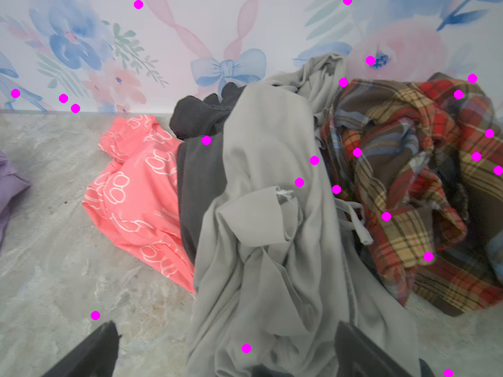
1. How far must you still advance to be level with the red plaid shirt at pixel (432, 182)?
14.2cm
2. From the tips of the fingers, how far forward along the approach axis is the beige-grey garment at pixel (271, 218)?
8.3cm
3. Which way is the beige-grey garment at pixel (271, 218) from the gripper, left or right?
right
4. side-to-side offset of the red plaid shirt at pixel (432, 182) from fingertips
19.9cm to the right
